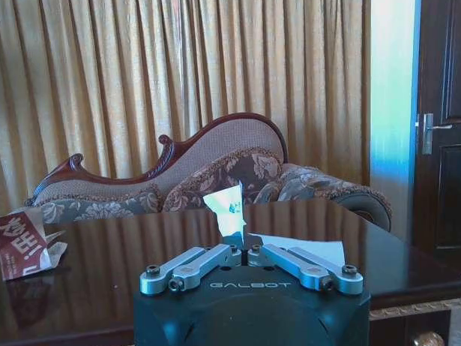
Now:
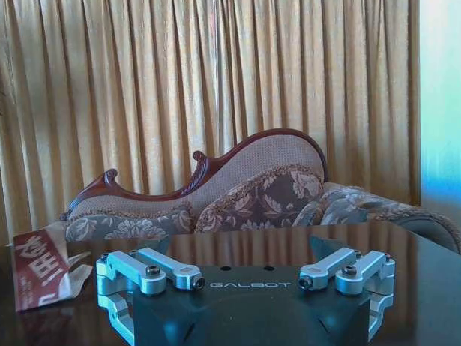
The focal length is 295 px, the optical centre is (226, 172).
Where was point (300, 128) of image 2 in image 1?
[263, 112]
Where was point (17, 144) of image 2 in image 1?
out of view
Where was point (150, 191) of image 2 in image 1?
[117, 175]
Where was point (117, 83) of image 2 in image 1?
[78, 65]
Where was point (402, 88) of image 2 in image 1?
[357, 75]
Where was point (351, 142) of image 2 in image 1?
[310, 125]
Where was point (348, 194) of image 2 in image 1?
[303, 174]
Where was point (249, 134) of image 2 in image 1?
[214, 118]
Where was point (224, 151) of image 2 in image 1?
[190, 135]
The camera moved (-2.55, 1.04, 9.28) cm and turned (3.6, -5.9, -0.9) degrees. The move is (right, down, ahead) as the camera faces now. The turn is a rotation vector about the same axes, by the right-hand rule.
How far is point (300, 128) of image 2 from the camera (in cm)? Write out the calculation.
In image 1: (263, 112)
Lens distortion: small
With the camera's turn undone = (263, 112) rotated by (-3.6, 5.9, 0.9) degrees = (295, 131)
Shift in x = 295 - 300 = -5 px, too small to triangulate
Estimated depth ≈ 241.2 cm
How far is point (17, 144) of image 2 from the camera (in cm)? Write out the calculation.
In image 1: out of view, so can't triangulate
Estimated depth ≈ 233.5 cm
